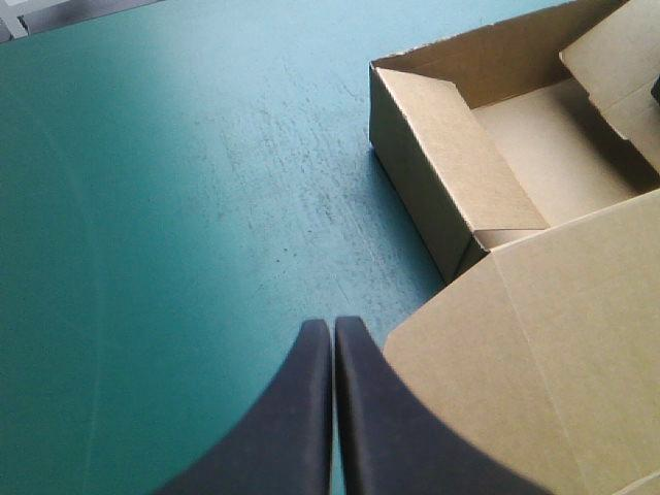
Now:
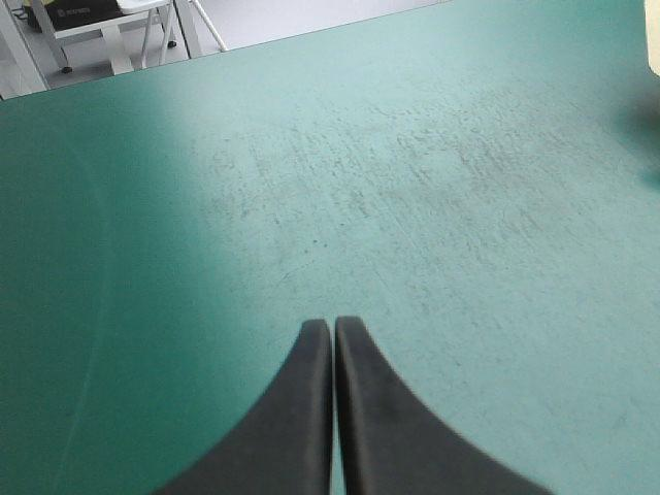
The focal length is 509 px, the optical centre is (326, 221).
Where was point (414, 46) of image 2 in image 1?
[386, 0]
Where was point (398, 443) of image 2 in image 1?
on the gripper
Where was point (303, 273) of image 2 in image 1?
[275, 285]
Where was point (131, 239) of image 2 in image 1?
[115, 242]
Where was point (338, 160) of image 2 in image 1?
[307, 153]
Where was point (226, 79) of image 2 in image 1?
[191, 36]
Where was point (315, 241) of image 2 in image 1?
[285, 250]
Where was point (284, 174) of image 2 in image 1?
[255, 169]
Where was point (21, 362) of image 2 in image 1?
[34, 371]
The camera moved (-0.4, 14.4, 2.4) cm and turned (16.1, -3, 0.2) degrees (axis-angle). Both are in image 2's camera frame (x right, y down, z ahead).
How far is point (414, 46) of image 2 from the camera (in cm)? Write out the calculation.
Match in image 1: (386, 0)
Lens distortion: small
Corrected for the turn = (386, 0) rotated by (-16.1, 3, -0.2) degrees = (407, 154)
Parallax in y = 154 - 46 = 108 px
Pixels from centre = 154 - 221 = -67 px
Depth = (focal length * move down - pixels from centre * move ahead) / parallax = (509 * 14.4 - (-67) * 2.4) / 108 = (7329.6 - (-160.8)) / 108 = 7490.4 / 108 = 69.4 cm
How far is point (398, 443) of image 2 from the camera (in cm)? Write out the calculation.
Match in image 1: it moves with the camera, so can't triangulate
Depth by eye: about 6.9 cm
